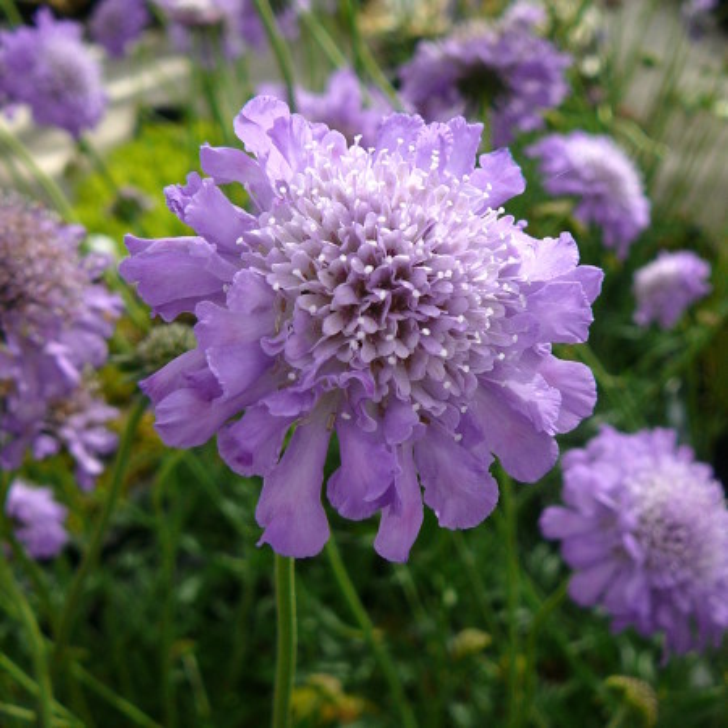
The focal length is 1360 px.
**Question:** How far does the ruffled outer petal at column 296, row 494 lie from the point of view of this shot? Answer in a sentence.
**Answer:** Along the camera's viewing axis, the ruffled outer petal at column 296, row 494 is 14.0 centimeters out.

**Question:** Distance of the slender green stem at column 96, row 536 from the lens? Answer in a sentence.
**Answer:** Looking through the camera, the slender green stem at column 96, row 536 is about 19.3 centimeters away.

**Question:** Camera-to-scabiosa flower head at column 364, row 324 range? Answer in a sentence.
**Answer:** Along the camera's viewing axis, the scabiosa flower head at column 364, row 324 is 14.1 centimeters out.

